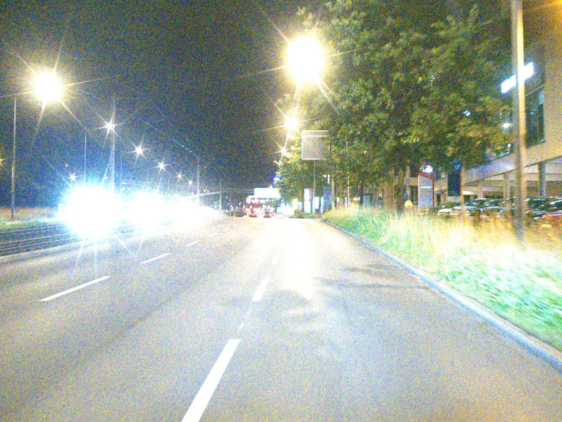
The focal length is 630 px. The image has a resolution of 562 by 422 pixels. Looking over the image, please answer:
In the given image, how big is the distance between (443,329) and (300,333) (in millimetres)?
1782

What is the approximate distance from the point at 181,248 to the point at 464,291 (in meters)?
12.0

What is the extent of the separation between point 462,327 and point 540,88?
30511 mm

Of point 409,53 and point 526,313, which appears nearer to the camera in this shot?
point 526,313

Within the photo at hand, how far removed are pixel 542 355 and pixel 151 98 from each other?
109 feet

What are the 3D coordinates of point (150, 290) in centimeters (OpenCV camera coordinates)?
(-221, 129, 1100)

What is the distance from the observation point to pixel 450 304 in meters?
9.61

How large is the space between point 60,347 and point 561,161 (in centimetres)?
3425

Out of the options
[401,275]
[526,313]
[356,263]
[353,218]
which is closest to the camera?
[526,313]

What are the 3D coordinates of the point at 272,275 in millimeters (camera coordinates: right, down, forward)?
(-176, 1295, 13340)

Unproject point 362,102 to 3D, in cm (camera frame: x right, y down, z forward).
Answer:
(301, -383, 2333)

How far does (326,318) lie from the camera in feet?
27.6

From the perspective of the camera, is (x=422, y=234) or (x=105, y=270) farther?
(x=422, y=234)

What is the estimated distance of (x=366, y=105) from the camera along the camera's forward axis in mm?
26192

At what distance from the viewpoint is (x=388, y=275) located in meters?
13.5

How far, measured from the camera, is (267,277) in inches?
508

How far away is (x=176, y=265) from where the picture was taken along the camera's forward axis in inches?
597

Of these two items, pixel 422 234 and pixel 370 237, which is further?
pixel 370 237

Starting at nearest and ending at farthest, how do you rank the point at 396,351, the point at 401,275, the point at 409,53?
the point at 396,351 → the point at 401,275 → the point at 409,53

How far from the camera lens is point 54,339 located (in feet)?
23.6

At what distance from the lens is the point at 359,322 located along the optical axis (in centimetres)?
810

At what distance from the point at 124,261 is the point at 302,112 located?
1224 centimetres

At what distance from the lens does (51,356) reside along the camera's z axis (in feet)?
20.9
